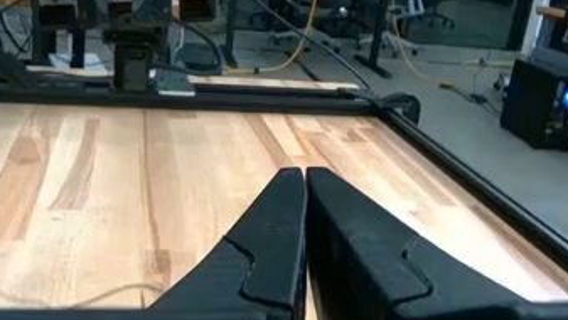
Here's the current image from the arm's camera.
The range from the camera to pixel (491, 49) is 560 centimeters.
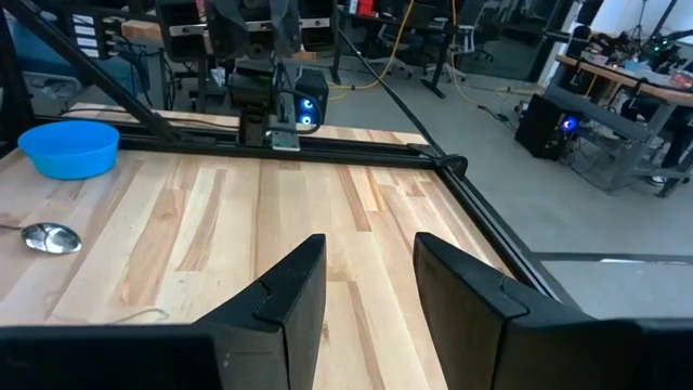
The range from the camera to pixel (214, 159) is 62 centimeters.
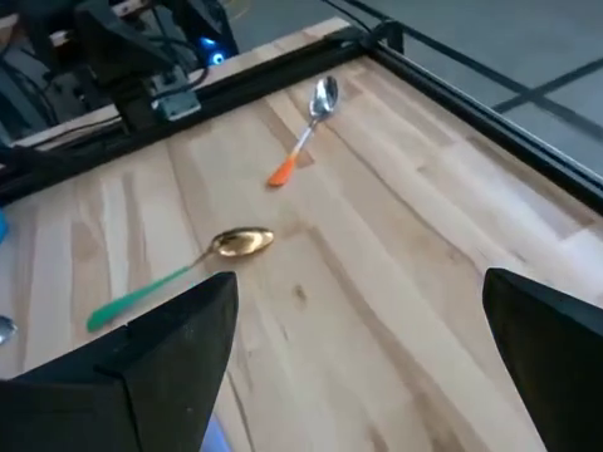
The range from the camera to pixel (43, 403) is 5 centimeters.
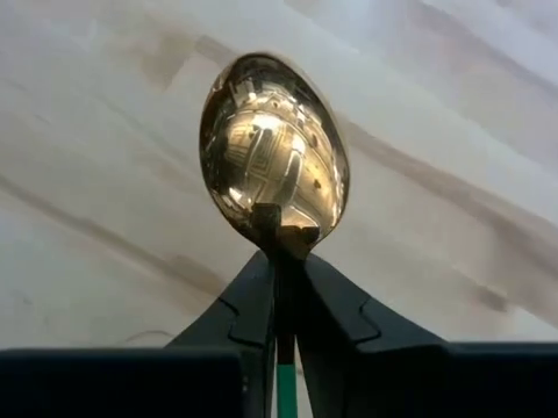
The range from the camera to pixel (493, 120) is 24 centimeters.
